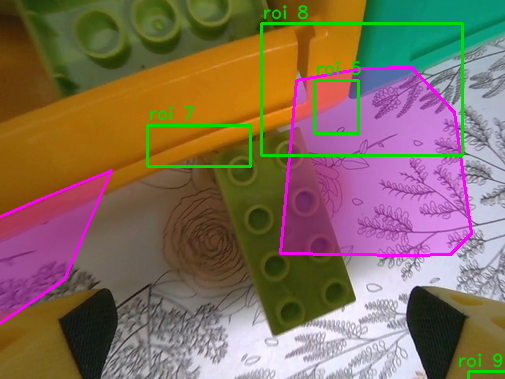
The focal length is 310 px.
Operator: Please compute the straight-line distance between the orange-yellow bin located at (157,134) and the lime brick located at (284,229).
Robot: 1.9 inches
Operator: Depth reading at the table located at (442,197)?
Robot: 5.3 inches
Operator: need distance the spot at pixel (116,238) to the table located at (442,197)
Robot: 5.3 inches
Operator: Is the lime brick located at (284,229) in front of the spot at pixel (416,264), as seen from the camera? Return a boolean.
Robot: true
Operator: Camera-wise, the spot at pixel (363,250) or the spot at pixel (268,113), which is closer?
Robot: the spot at pixel (268,113)
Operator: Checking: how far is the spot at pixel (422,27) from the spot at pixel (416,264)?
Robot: 3.7 inches
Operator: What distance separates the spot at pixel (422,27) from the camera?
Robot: 3.2 inches
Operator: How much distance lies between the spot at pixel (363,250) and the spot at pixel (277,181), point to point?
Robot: 2.1 inches
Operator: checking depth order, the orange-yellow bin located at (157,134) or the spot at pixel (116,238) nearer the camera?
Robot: the orange-yellow bin located at (157,134)
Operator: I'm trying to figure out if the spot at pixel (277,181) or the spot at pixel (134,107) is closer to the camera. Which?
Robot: the spot at pixel (134,107)
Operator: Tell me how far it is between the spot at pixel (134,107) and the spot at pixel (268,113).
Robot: 1.4 inches
